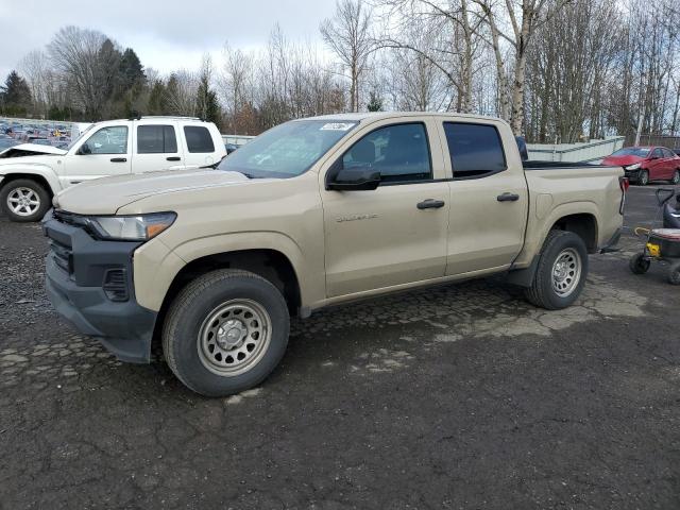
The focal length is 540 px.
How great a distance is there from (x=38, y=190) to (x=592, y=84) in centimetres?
3438

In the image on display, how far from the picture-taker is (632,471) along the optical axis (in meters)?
2.81

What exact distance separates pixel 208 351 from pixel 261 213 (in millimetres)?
946

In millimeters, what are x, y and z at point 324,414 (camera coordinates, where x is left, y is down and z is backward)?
(95, 988, -3318)

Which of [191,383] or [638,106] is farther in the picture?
[638,106]

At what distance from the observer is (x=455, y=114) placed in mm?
4660

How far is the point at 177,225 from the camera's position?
3.18 meters

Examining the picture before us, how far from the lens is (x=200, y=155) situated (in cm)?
1048

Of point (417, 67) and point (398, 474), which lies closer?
point (398, 474)

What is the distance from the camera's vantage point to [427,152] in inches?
172

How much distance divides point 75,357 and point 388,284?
7.94ft

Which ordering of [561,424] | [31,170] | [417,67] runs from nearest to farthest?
1. [561,424]
2. [31,170]
3. [417,67]

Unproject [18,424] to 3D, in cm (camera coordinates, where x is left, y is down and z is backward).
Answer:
(186, 98, -311)

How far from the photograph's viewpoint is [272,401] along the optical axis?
137 inches

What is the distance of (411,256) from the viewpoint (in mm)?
4219

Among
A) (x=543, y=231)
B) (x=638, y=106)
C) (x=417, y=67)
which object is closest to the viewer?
(x=543, y=231)

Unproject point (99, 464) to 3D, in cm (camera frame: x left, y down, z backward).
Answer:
(124, 108, -277)

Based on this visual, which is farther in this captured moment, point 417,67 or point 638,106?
point 638,106

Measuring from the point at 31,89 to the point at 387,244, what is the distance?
90277mm

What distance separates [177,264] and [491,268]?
9.45 ft

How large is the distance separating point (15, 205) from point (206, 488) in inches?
372

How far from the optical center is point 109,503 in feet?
8.19

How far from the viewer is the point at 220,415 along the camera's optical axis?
3287mm
